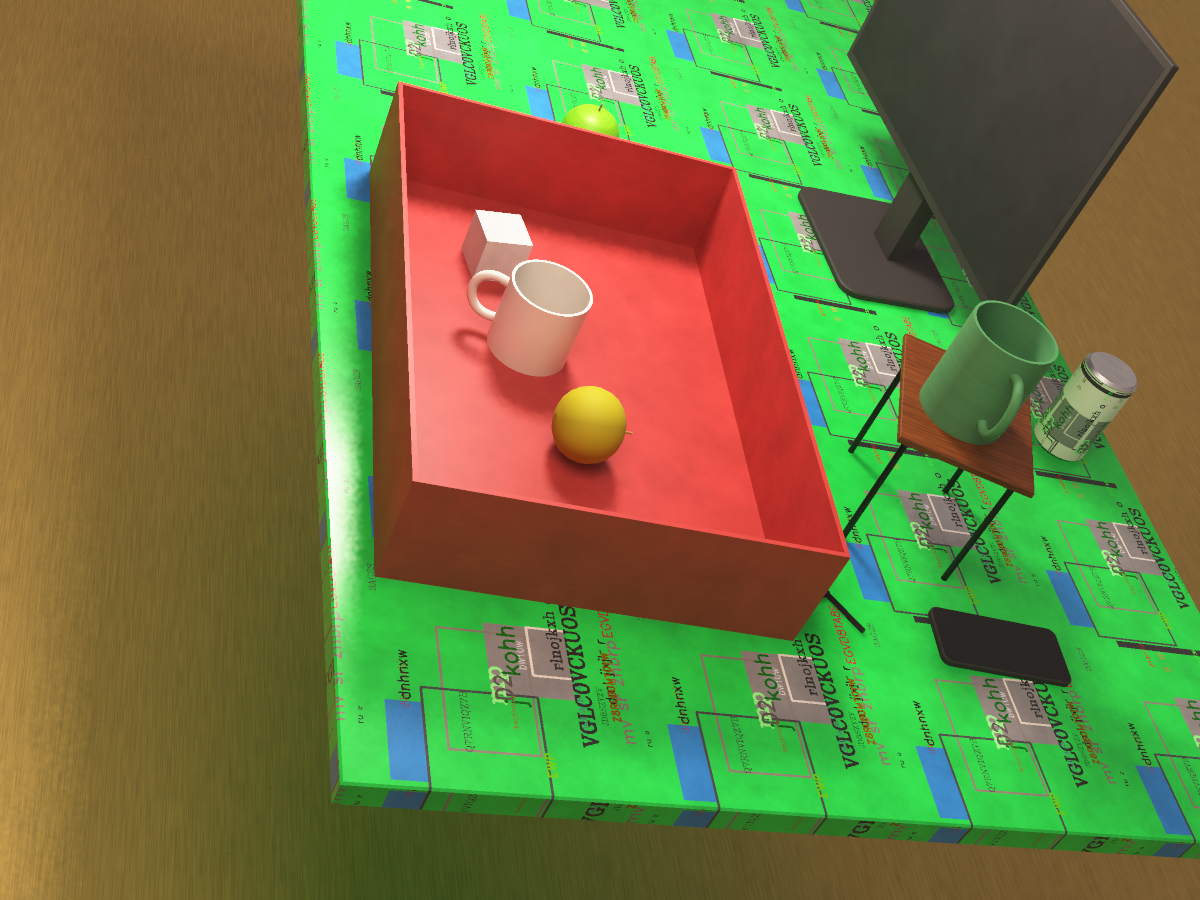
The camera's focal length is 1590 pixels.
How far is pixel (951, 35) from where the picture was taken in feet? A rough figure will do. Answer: 6 feet
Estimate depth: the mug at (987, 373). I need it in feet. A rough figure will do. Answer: 5 feet
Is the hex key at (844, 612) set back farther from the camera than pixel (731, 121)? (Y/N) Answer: N
